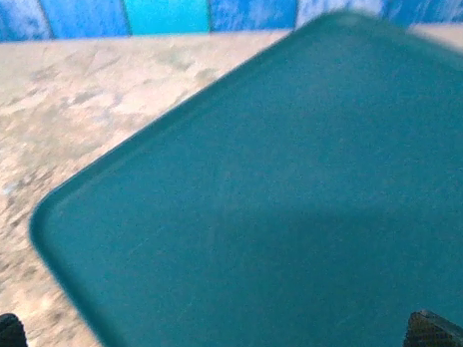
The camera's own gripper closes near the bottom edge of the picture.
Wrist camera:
Along the tool's pointing axis, how far past the tip is the tray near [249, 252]?
[a] 21 centimetres
[b] 14 centimetres
Answer: [b]
Compared with the jaws, is the tray on the left or the right?
[a] right
[b] left
Answer: [a]
